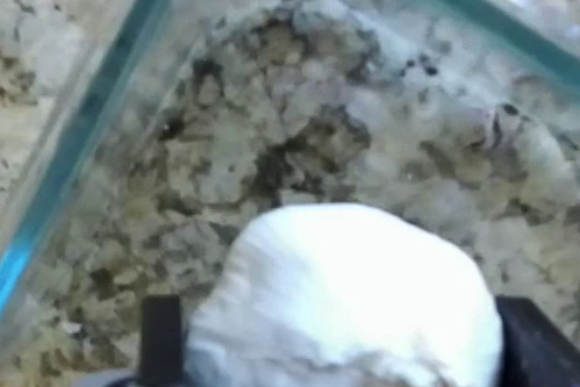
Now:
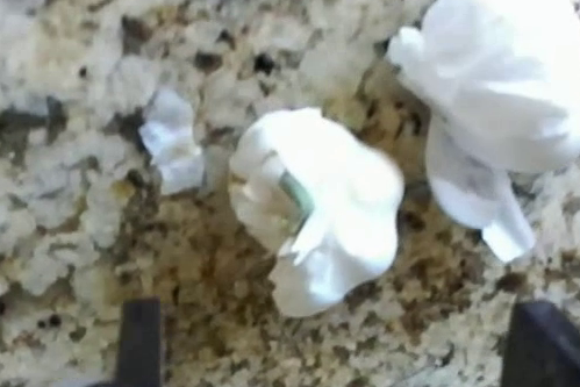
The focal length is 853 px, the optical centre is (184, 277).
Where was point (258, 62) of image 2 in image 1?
out of view
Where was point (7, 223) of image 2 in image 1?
out of view
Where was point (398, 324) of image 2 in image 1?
out of view
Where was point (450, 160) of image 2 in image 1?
out of view
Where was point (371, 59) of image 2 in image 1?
out of view
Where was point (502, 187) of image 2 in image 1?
out of view
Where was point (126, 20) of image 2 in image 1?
out of view
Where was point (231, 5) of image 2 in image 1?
out of view
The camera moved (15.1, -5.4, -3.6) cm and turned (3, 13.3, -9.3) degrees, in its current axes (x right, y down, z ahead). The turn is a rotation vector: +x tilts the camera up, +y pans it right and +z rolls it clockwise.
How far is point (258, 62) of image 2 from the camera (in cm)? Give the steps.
Same point in image 1: out of view, so can't triangulate
Depth ≈ 22.8 cm
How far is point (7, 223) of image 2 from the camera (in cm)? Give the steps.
Same point in image 1: out of view, so can't triangulate
Depth ≈ 24.1 cm
